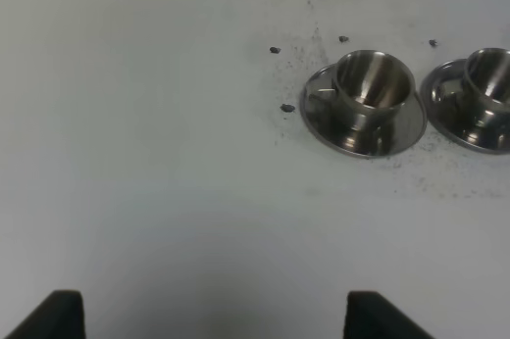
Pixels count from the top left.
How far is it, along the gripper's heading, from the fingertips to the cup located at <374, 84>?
Depth-wise, along the approach, the cup located at <374, 84> lies in front of the fingers by 33.5 centimeters.
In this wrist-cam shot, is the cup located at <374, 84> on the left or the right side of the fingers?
Aligning the TCP with the cup located at <374, 84> requires a shift to the right.
